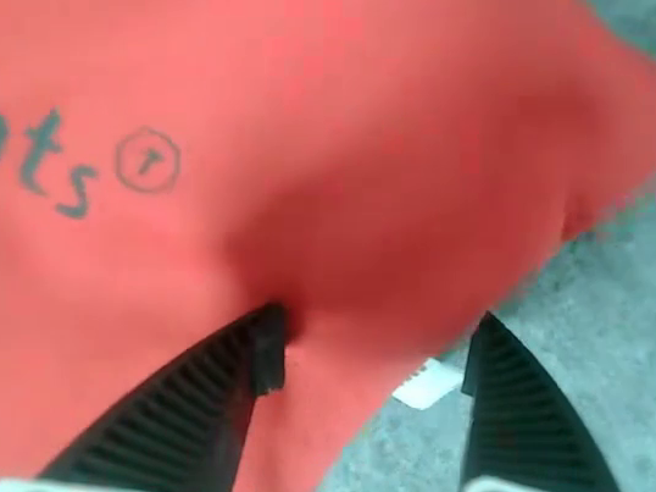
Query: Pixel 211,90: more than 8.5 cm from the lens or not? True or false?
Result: true
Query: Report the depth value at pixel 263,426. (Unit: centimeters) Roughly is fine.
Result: about 14 cm
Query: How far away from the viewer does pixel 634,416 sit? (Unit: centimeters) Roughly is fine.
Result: about 14 cm
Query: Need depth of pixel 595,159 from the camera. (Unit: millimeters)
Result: about 116 mm
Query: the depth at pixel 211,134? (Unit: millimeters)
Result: about 128 mm
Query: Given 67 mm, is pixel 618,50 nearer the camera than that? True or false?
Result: false
